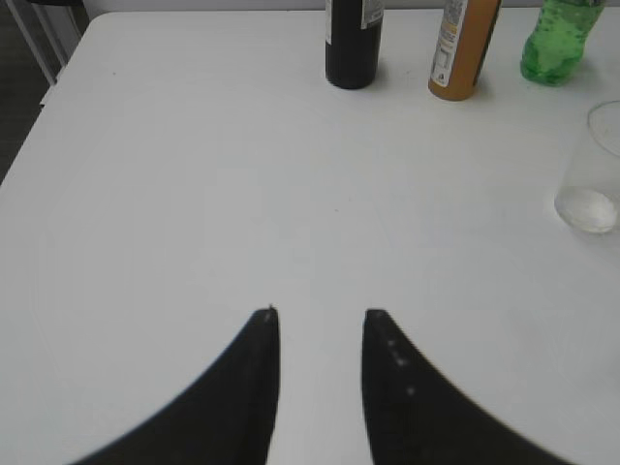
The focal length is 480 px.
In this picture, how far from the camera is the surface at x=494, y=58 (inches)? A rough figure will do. About 22 in
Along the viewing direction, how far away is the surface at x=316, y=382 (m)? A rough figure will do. About 0.32 m
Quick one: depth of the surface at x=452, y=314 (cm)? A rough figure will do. About 35 cm
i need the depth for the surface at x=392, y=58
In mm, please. About 570 mm
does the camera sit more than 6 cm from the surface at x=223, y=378 Yes
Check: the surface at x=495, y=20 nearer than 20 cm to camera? No
